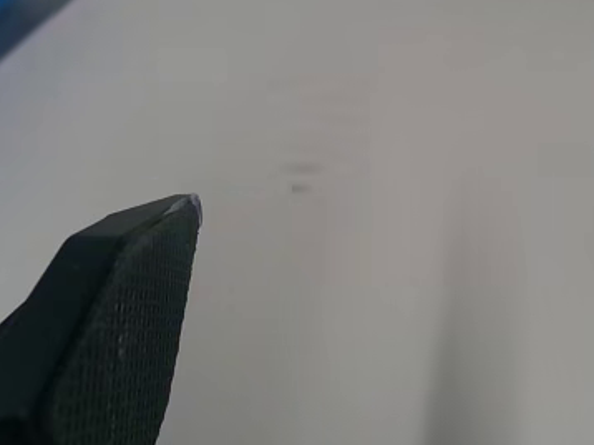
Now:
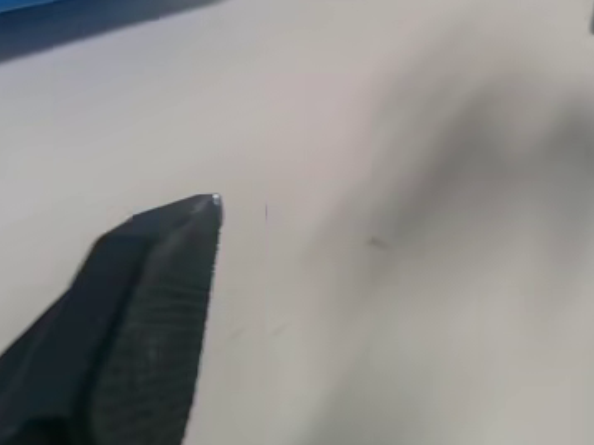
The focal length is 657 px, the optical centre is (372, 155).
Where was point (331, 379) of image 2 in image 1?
[298, 307]
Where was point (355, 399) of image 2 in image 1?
[325, 315]
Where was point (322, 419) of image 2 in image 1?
[299, 344]
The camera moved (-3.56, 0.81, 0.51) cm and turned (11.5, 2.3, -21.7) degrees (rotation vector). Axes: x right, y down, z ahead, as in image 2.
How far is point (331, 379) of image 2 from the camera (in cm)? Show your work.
Same point in image 1: (298, 307)
Lens distortion: small
With the camera's turn undone = (298, 307) rotated by (-11.5, -2.3, 21.7) degrees = (185, 406)
Disparity in x = 185 - 331 = -146 px
Pixels from centre = 185 - 372 = -187 px
Depth = (focal length × move right - pixels from centre × move ahead) / disparity = (657 × (-3.56) - (-187) × 0.51) / (-146) = (-2338.92 - (-95.37)) / (-146) = -2243.55 / (-146) = 15.4 cm
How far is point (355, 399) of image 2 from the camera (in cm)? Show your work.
Same point in image 1: (325, 315)
Lens distortion: small
With the camera's turn undone = (325, 315) rotated by (-11.5, -2.3, 21.7) degrees = (209, 425)
Disparity in x = 209 - 355 = -146 px
Pixels from centre = 209 - 372 = -163 px
Depth = (focal length × move right - pixels from centre × move ahead) / disparity = (657 × (-3.56) - (-163) × 0.51) / (-146) = (-2338.92 - (-83.13)) / (-146) = -2255.79 / (-146) = 15.5 cm
